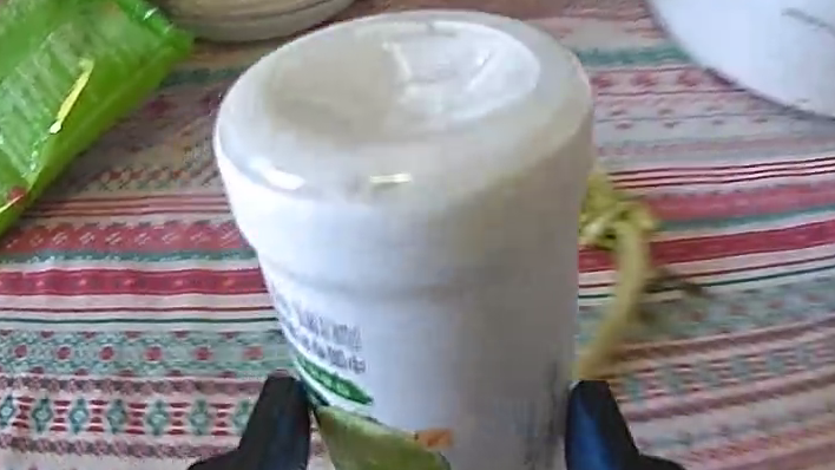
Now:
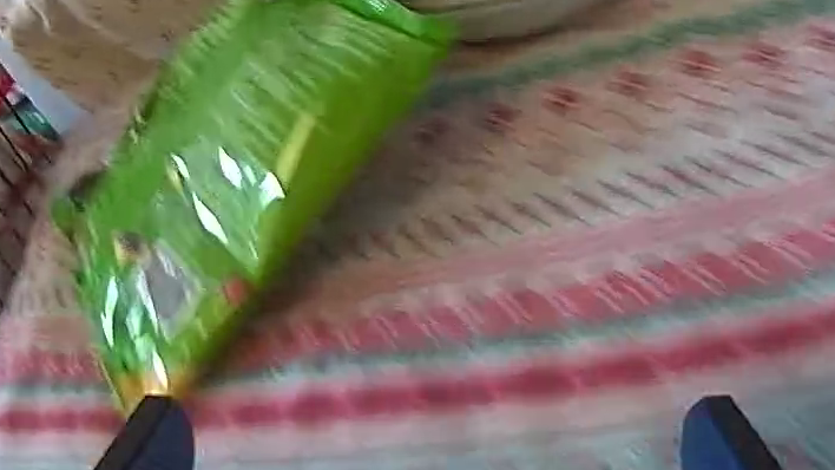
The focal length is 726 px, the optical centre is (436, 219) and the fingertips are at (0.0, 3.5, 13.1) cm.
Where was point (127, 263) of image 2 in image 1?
out of view
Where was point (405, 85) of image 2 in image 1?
[151, 75]
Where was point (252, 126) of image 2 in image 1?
[45, 83]
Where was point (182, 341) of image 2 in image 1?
out of view
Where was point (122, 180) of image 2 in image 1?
out of view
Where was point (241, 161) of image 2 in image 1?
[33, 106]
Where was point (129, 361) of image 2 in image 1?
out of view
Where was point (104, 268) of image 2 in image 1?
out of view
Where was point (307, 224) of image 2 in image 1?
[68, 158]
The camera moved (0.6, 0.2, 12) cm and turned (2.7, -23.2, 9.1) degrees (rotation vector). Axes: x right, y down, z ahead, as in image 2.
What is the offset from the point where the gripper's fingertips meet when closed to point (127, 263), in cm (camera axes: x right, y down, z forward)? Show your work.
In image 1: out of view, so can't triangulate
Estimated depth ≈ 26.2 cm
Right of the camera ≈ -11.9 cm
Down from the camera ≈ 1.7 cm
From the fingertips = (right, down, depth) - fingertips = (-11.9, 1.7, 26.2) - (0.0, 3.5, 13.1) = (-11.9, -1.8, 13.1) cm
Between the fingers? no
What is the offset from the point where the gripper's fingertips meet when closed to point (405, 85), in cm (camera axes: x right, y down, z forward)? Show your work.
In image 1: (151, 75)
Lens distortion: too large to triangulate
Estimated depth ≈ 24.0 cm
Right of the camera = (x - centre x) × depth / focal length = (405 - 436) × 24.0 / 726 = -1.0 cm
Down from the camera = (y - centre y) × depth / focal length = (85 - 219) × 24.0 / 726 = -4.4 cm
From the fingertips = (right, down, depth) - fingertips = (-1.0, -4.4, 24.0) - (0.0, 3.5, 13.1) = (-1.0, -7.9, 10.9) cm
Between the fingers? no
